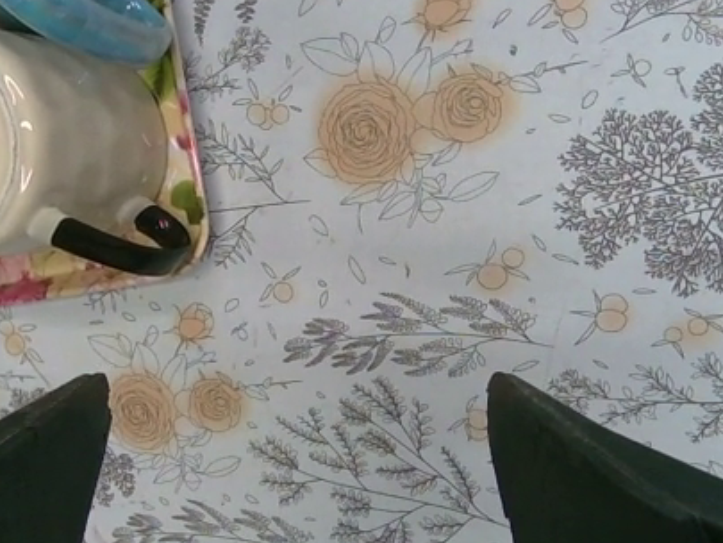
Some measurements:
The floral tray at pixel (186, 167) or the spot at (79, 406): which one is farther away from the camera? floral tray at pixel (186, 167)
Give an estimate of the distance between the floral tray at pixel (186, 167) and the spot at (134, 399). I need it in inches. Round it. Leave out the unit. 5
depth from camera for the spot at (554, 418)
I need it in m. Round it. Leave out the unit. 0.11
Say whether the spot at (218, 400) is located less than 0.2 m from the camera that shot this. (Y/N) N
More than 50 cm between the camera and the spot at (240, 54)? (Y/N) N
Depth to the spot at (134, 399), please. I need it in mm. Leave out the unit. 334
